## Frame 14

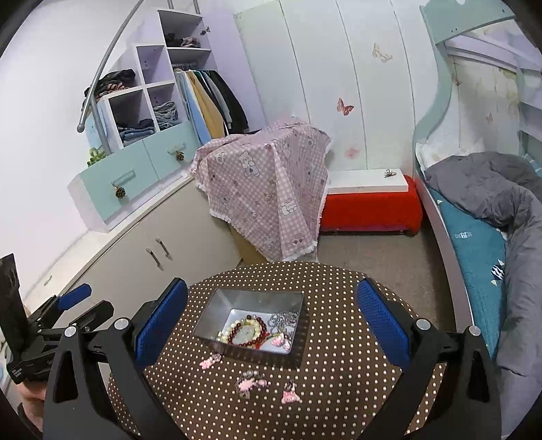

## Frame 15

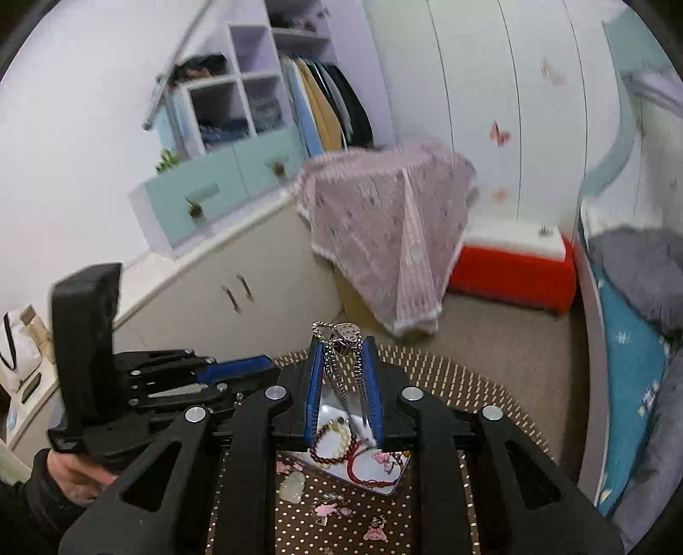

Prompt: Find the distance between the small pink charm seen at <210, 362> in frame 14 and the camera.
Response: approximately 26.5 centimeters

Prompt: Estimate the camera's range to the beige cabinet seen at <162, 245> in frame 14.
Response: approximately 86.2 centimeters

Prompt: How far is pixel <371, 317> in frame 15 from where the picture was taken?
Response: approximately 129.8 centimeters

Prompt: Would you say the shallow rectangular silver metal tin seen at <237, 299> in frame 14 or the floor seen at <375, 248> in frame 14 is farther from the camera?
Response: the floor

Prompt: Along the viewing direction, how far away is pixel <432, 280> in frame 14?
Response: approximately 92.8 centimeters

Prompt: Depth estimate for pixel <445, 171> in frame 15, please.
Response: approximately 102.0 centimeters

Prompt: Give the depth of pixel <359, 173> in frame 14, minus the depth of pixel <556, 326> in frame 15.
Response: 41.1 centimeters

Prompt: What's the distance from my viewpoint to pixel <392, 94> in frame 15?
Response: approximately 120.8 centimeters

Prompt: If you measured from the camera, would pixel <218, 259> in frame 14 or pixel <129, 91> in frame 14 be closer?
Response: pixel <129, 91> in frame 14

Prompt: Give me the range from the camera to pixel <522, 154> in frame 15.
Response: approximately 102.2 centimeters

